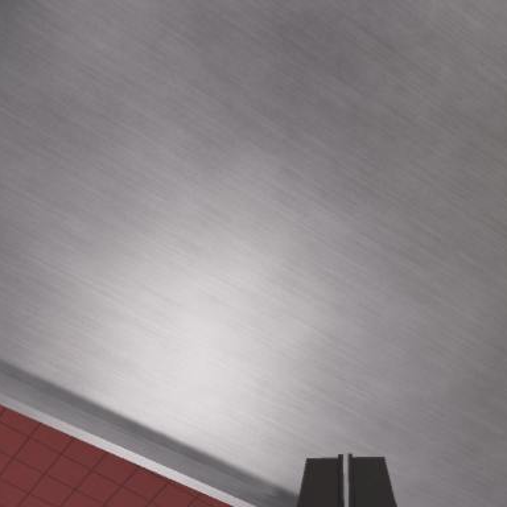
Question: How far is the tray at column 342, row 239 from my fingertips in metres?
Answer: Approx. 0.111 metres

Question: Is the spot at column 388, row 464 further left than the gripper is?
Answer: Nope

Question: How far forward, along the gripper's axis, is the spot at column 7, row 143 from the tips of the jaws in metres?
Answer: Approx. 0.110 metres

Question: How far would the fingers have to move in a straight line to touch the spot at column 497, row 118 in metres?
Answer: Approx. 0.127 metres

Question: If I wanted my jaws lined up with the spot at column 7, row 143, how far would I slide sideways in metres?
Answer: Left: 0.105 metres

